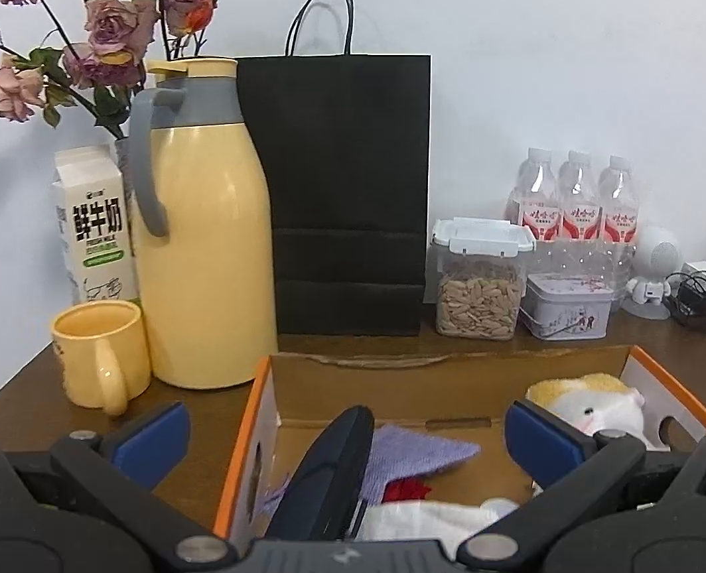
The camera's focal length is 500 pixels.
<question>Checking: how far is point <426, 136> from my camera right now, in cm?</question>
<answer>51.7cm</answer>
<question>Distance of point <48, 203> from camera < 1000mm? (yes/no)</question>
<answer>yes</answer>
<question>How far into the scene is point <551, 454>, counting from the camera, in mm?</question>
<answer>109mm</answer>
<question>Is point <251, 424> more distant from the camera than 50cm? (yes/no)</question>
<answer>no</answer>
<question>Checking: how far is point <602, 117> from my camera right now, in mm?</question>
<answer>612mm</answer>
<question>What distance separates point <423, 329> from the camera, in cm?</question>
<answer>60.5cm</answer>
